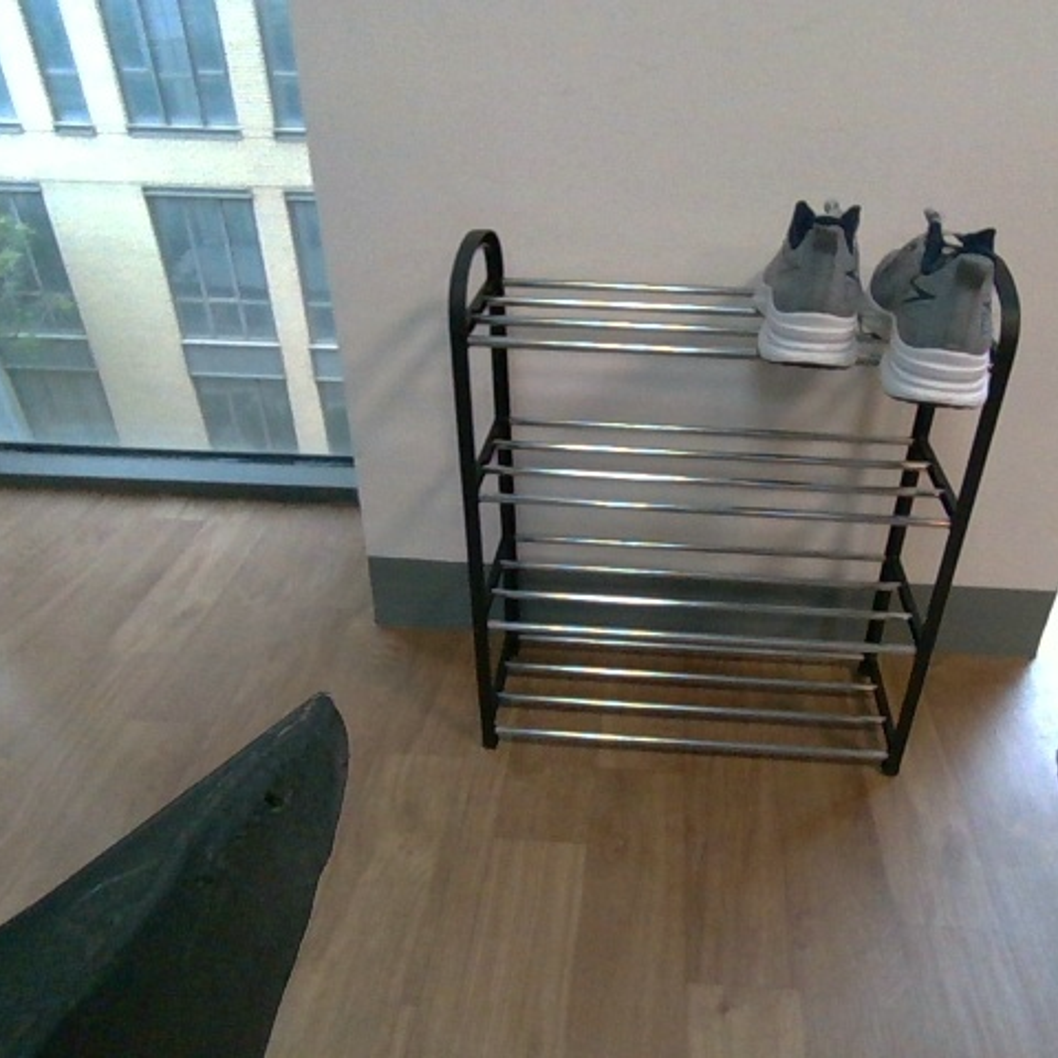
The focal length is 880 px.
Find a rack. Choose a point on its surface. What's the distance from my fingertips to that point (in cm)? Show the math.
Where the fingertips would meet: at (693, 725), depth ≈ 10.2 cm
Rack: at (640, 627), depth ≈ 110.6 cm
Forward = object depth − fingertip depth = 110.6 − 10.2 = 100.4 cm
Right of the fingertips ≈ 2.2 cm
Down from the fingertips ≈ 8.7 cm
Straight-line distance = √(forward² + right² + down²) = √(100.4² + 2.2² + 8.7²) = 100.8 cm
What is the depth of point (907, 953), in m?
0.790
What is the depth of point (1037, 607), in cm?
109.6
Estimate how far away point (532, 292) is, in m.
0.913
